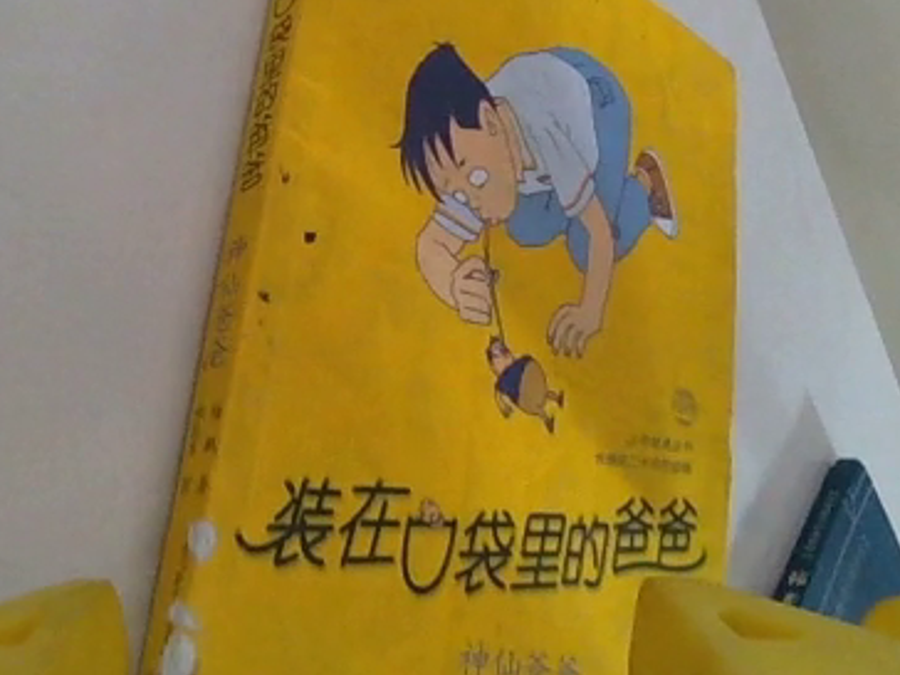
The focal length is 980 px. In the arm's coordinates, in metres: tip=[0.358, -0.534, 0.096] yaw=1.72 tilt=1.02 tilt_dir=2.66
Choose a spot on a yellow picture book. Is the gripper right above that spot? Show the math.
Yellow picture book: pixel (485, 419)
Going straight down, the gripper lands at: (57, 615)
Gap right in the picture ≈ 0.080 m
Gap up in the picture ≈ 0.034 m
Picture right, in the arm's axes = (cos(yaw), sin(yaw)) = (cos(1.72), sin(1.72)) = (-0.149, 0.989)
Picture up, in the arm's axes = (-sin(yaw), cos(yaw)) = (-0.989, -0.149)
Move = gap right × picture right + gap up × picture up = 0.080 × (-0.149, 0.989) + 0.034 × (-0.989, -0.149) = (-0.046, 0.074) m
New position = tip + move = (0.358, -0.534) + (-0.046, 0.074) = (0.312, -0.460) m
Length of the move = √((-0.046)² + 0.074²) = 0.087 m
Lined up (within 0.02 m)? 0.087 ≥ 0.02, so no
